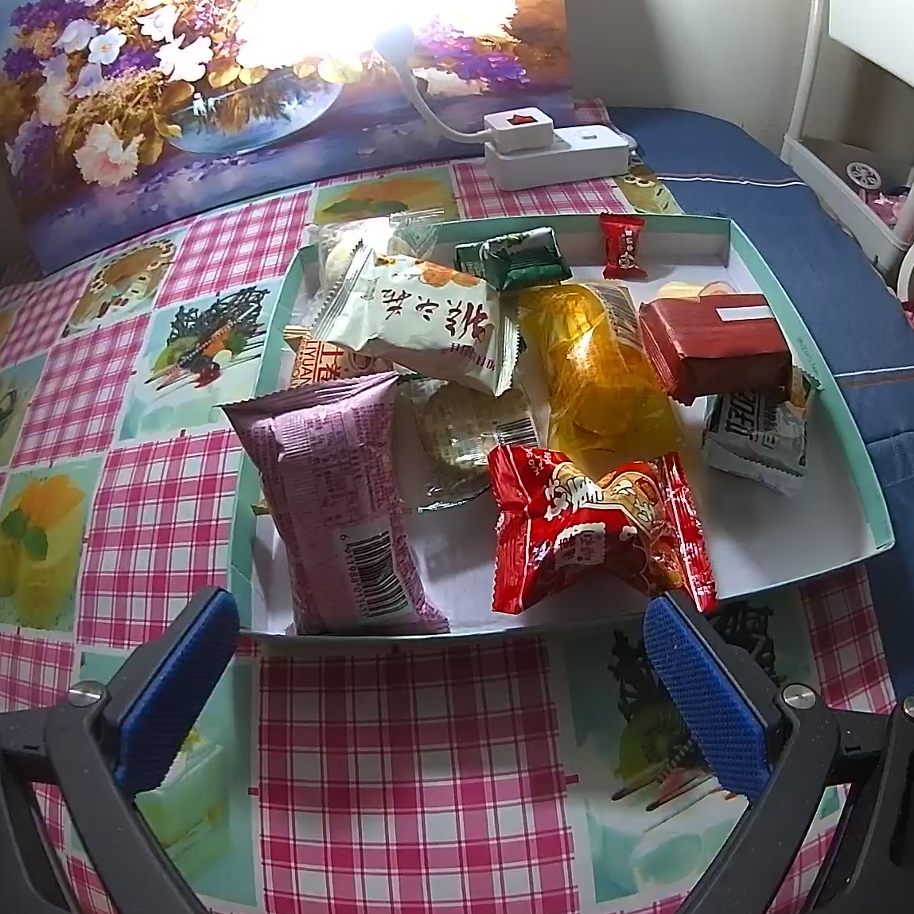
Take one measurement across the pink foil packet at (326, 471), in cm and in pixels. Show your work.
True size ≈ 9.2 cm
Endpoints: (309, 384), (360, 633)
Size in the image = √((360 − 309)² + (633 − 384)²) = 254 px
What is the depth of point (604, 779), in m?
0.149
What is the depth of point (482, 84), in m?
0.331
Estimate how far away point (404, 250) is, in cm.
25.2
